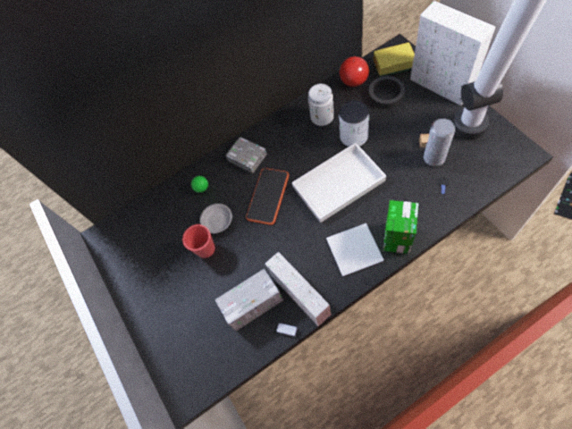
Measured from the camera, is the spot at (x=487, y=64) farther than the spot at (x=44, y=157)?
No.

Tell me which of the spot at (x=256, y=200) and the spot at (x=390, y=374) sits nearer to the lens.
The spot at (x=256, y=200) is closer.

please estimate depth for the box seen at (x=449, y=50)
Around 111.2cm.

